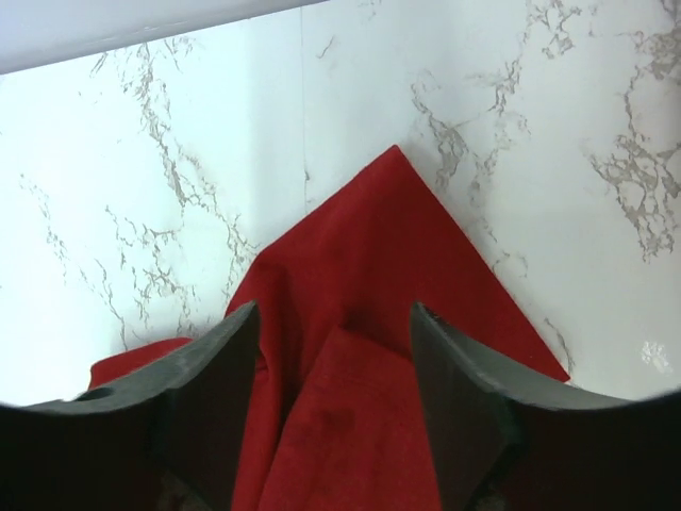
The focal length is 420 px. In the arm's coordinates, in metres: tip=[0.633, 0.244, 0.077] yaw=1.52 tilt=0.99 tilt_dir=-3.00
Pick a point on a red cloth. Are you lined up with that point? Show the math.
Red cloth: at (336, 441)
Spot straight below the gripper: (363, 310)
Gap right in the image ≈ -0.012 m
Gap up in the image ≈ -0.059 m
Image right, in the arm's axes = (cos(yaw), sin(yaw)) = (cos(1.52), sin(1.52)) = (0.051, 0.999)
Image up, in the arm's axes = (-sin(yaw), cos(yaw)) = (-0.999, 0.051)
Move = gap right * image right + gap up * image up = -0.012 * (0.051, 0.999) + (-0.059) * (-0.999, 0.051) = (0.058, -0.015) m
Goal = tip + move = (0.633, 0.244) + (0.058, -0.015) = (0.691, 0.229) m
Length of the move = sqrt(0.058^2 + (-0.015)^2) = 0.060 m
Lined up (within 0.02 m)? 0.060 >= 0.02, so no
